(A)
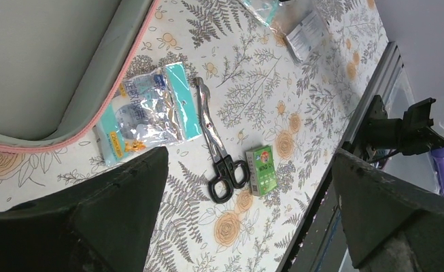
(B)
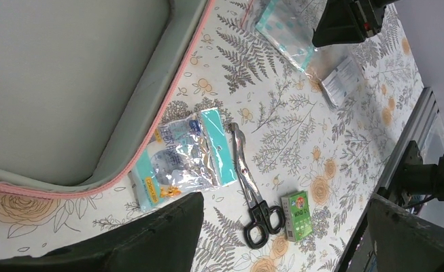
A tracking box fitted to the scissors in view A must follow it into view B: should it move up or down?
Down
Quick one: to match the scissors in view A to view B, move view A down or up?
Down
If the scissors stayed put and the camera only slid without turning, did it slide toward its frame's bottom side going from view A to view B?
No
